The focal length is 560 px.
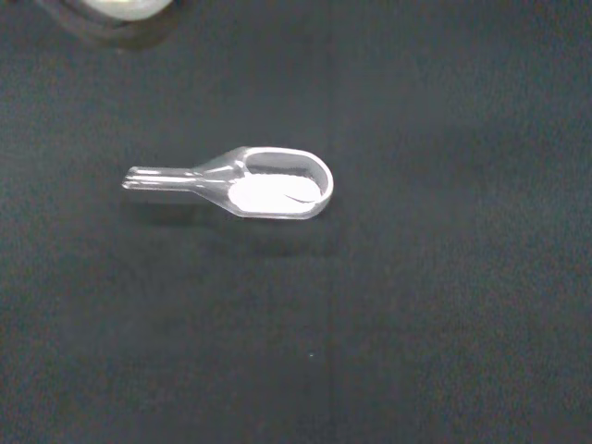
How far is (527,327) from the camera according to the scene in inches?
9.98

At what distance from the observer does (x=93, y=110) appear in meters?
0.346

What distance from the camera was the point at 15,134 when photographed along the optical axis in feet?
1.105

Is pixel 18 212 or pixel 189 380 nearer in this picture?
pixel 189 380

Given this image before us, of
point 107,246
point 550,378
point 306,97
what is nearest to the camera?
point 550,378

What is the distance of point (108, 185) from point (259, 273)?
0.106 m

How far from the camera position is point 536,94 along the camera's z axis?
0.340 m

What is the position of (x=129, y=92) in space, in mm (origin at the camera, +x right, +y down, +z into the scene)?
(-105, -82, 354)

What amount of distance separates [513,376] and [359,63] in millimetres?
212

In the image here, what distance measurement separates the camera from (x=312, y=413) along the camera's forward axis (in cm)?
23.6

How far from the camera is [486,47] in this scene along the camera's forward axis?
36.6 cm

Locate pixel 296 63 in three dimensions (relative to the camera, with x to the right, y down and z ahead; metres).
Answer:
(-0.001, -0.103, 0.364)

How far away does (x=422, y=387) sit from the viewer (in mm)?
240

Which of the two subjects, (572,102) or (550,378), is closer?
(550,378)

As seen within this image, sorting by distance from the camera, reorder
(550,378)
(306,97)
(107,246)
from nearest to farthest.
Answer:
(550,378) → (107,246) → (306,97)

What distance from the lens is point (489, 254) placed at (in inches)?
10.82

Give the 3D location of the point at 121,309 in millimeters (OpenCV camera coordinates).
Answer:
(-84, 41, 271)

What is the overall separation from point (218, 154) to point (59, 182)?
0.291ft

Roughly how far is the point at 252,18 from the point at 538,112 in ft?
0.645

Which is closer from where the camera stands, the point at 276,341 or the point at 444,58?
the point at 276,341

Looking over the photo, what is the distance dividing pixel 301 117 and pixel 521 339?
17.3cm

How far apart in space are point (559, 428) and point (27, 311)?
0.799 feet

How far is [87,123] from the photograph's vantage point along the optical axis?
340 mm
